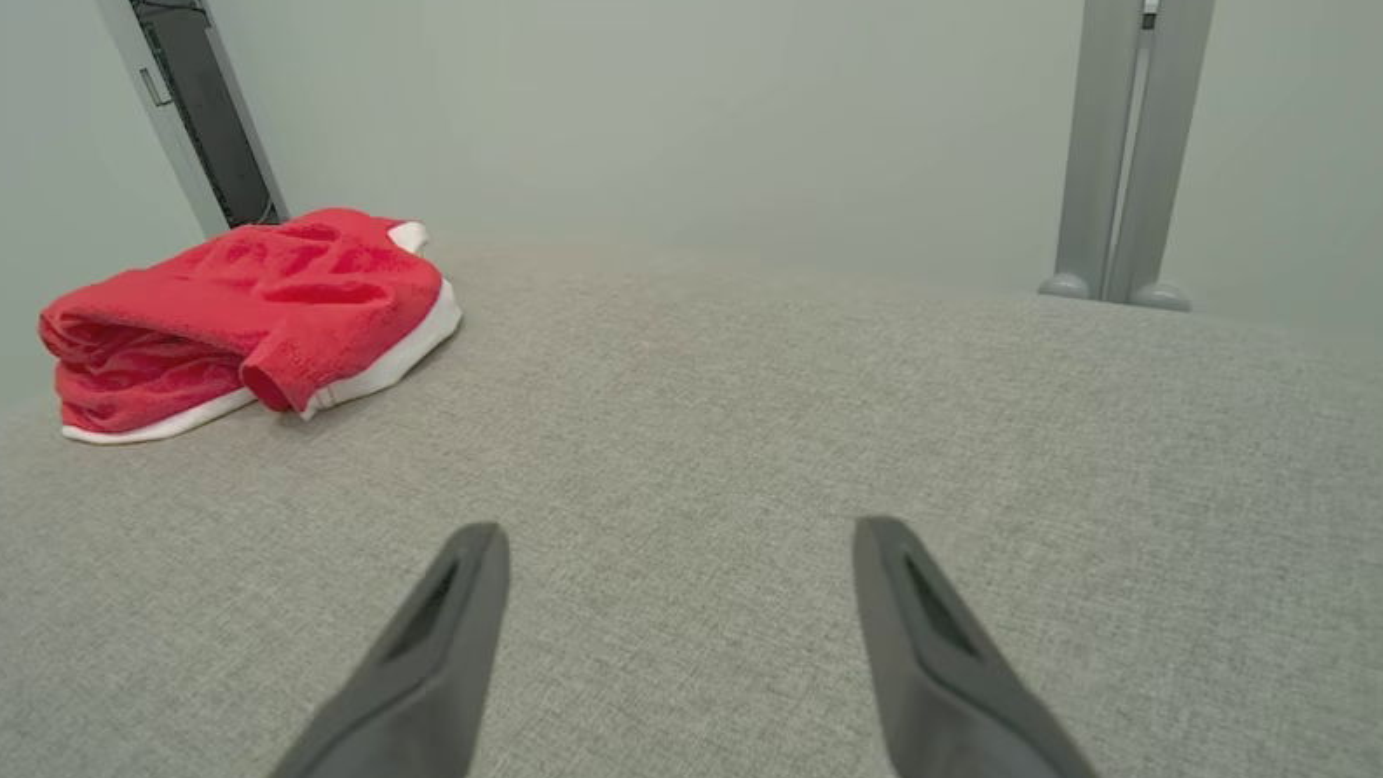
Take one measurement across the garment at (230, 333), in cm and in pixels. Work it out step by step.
Physical span ≈ 19.1 cm
Edges: (54, 376), (444, 281)
Span in the image = √((444 - 54)² + (376 - 281)²) = 401 px
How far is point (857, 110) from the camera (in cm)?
68.6
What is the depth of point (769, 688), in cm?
21.2
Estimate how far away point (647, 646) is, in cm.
22.9
